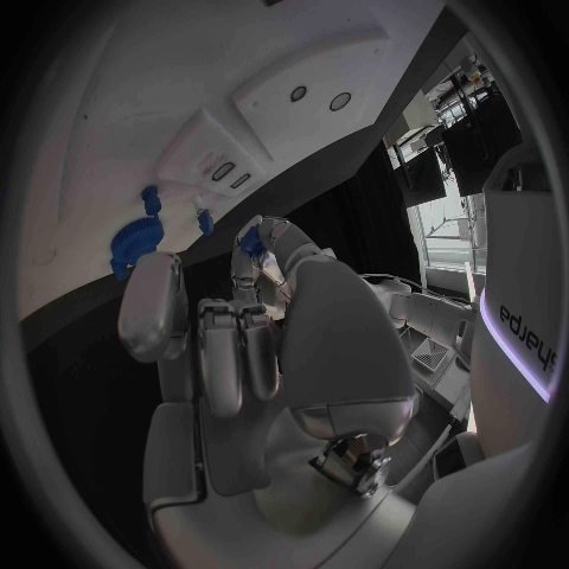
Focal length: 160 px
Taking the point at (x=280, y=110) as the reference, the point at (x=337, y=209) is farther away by 115.1 cm.
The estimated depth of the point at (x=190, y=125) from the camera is 6.9 cm.
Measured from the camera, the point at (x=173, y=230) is 18.6 cm away.
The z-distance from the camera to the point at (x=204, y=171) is 11.2 cm.
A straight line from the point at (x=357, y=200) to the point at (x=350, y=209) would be 9.3 cm long.
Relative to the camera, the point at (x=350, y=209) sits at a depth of 121.6 cm.
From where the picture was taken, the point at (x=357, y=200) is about 119.9 cm away.
